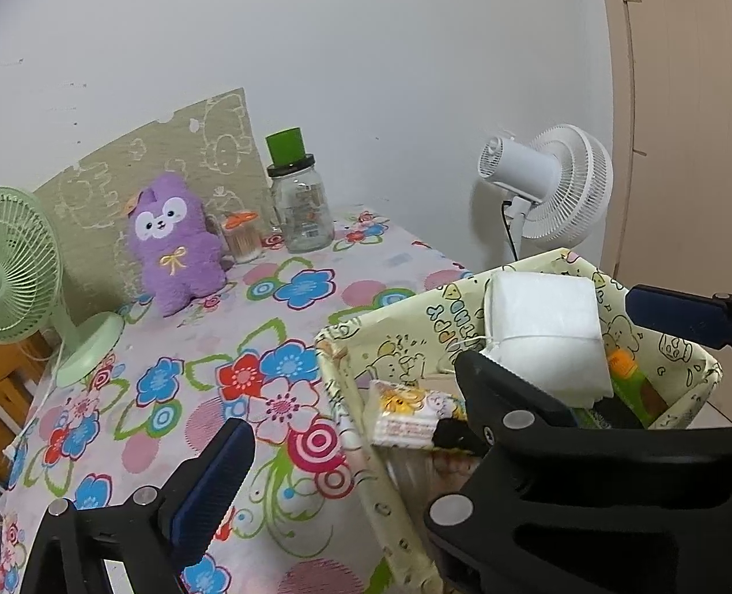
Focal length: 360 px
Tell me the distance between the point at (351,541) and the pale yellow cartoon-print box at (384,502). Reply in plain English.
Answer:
Roughly 10.6 cm.
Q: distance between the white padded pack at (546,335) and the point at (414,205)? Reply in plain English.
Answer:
Around 62.8 cm.
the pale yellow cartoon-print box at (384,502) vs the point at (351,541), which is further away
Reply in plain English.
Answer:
The point at (351,541) is further.
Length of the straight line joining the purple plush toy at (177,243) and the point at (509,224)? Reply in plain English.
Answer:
Roughly 62.6 cm.
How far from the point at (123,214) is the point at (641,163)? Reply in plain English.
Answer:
Around 133.7 cm.
